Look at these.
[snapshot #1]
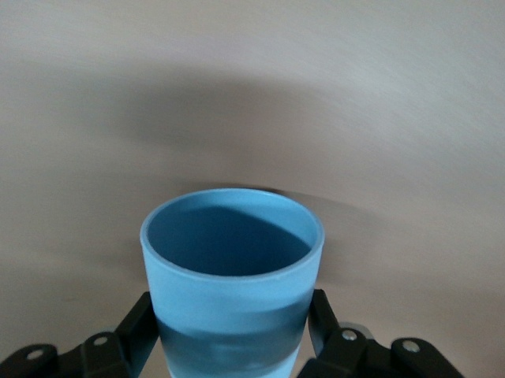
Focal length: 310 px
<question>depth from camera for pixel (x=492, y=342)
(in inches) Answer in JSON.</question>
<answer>{"answer_in": 7.4}</answer>
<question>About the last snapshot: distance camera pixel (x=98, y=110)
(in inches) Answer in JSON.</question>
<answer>{"answer_in": 6.6}</answer>
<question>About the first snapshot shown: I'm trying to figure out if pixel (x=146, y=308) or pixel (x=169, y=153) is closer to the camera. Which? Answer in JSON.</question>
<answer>{"answer": "pixel (x=146, y=308)"}</answer>
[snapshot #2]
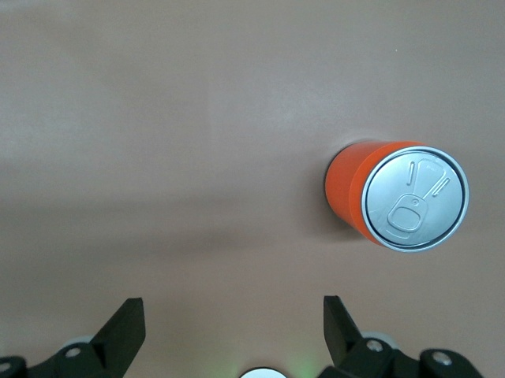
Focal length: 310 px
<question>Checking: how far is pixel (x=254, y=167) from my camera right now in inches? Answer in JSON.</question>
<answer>{"answer_in": 25.7}</answer>
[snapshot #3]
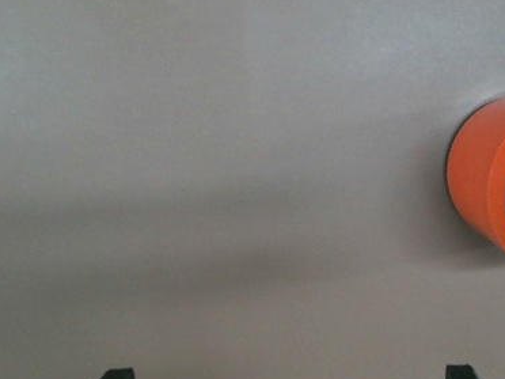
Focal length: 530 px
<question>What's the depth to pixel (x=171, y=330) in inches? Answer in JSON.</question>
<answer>{"answer_in": 28.3}</answer>
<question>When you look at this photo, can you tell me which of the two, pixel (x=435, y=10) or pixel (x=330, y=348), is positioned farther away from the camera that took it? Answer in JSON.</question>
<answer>{"answer": "pixel (x=330, y=348)"}</answer>
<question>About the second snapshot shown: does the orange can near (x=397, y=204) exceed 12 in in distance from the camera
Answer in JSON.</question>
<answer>{"answer": true}</answer>
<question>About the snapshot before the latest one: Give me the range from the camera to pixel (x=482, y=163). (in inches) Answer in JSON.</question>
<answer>{"answer_in": 25.5}</answer>
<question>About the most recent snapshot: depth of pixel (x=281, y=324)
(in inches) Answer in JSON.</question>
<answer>{"answer_in": 27.4}</answer>
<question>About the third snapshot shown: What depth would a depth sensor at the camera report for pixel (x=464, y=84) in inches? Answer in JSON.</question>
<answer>{"answer_in": 23.9}</answer>
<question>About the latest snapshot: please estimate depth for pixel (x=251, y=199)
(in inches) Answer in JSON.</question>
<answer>{"answer_in": 26.4}</answer>
